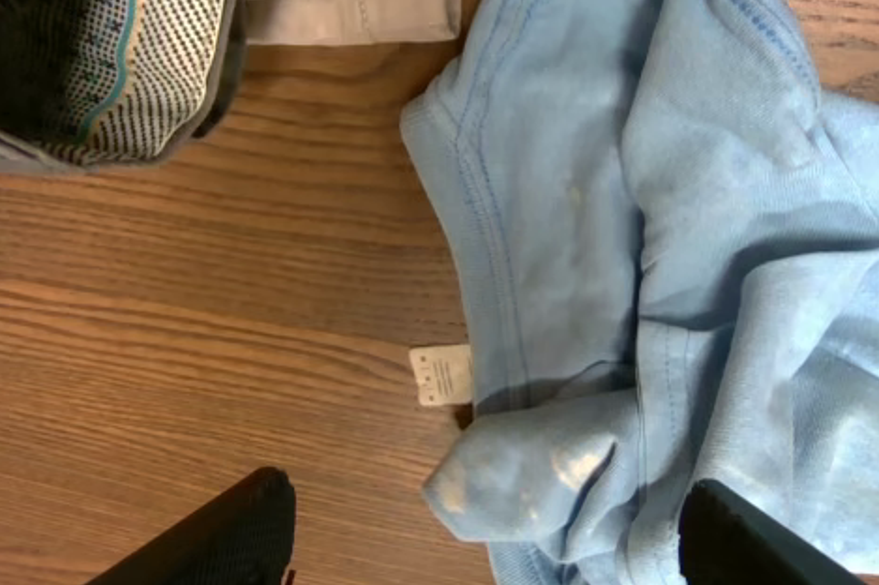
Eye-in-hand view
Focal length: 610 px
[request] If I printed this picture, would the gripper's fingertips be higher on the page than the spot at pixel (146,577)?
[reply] Yes.
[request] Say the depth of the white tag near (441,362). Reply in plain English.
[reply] Approximately 23.9 cm.
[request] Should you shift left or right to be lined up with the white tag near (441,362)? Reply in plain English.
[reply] Left, as far as I can tell.
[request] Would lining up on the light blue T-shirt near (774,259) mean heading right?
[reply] yes
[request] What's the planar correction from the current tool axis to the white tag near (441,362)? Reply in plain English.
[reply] It's 1.9 cm to the left and 6.0 cm down.
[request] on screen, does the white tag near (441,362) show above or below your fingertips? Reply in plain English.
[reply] In the picture, the white tag near (441,362) is above the fingertips.
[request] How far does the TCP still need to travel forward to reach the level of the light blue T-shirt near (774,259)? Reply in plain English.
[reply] 10.4 cm ahead.
